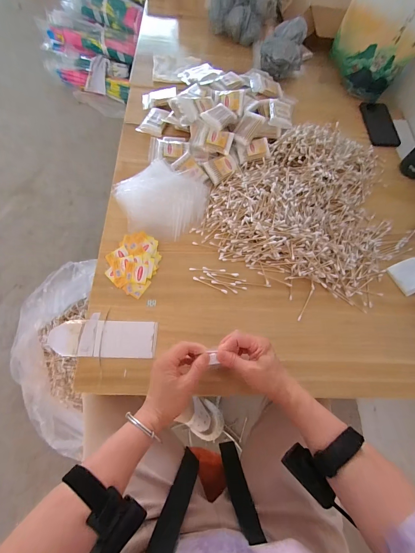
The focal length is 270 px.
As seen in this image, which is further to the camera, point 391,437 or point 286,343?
point 391,437

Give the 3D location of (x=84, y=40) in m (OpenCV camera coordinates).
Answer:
(-0.636, -1.217, 1.371)

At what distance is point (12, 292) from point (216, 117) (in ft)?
3.265

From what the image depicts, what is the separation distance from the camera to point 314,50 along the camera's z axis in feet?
2.638

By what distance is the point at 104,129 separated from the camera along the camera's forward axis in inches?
54.21

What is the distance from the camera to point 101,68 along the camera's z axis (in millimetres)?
1347

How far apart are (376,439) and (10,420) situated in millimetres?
1136

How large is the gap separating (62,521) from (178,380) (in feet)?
0.572

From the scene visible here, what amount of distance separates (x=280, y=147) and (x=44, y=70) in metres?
1.650

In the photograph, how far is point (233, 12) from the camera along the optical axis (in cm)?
76.1

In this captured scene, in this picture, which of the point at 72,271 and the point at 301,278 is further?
the point at 72,271

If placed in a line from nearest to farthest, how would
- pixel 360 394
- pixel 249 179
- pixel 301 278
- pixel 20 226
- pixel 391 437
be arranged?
pixel 360 394, pixel 301 278, pixel 249 179, pixel 391 437, pixel 20 226

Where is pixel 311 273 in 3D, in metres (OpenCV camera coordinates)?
(0.199, -0.006, 0.512)

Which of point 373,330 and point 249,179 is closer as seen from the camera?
point 373,330

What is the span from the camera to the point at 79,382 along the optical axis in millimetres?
438

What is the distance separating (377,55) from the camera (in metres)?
0.661

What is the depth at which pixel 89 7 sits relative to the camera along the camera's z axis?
51.64 inches

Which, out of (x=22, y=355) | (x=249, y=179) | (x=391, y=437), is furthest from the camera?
(x=22, y=355)

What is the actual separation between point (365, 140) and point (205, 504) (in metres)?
0.835

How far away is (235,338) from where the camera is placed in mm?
397

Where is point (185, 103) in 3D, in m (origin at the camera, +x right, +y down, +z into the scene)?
(-0.051, -0.393, 0.606)

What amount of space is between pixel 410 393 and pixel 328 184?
42.5cm

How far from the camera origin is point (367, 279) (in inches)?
20.62
